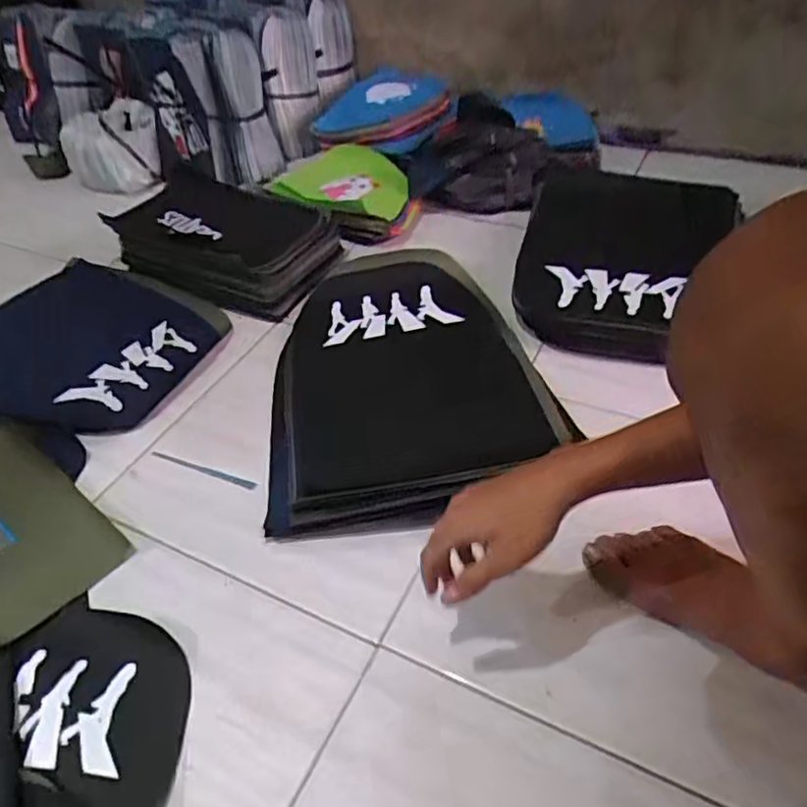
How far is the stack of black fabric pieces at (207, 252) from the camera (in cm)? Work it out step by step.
Edge pixels: (101, 214), (314, 286)
Real size ≈ 37.2 cm
Size in the image = √((314 - 101)² + (286 - 214)²) = 225 px
Focal length ≈ 640 px
Distance from the camera = focal length · real size / size in the image = 640 · 37.2 / 225 = 105.8 cm
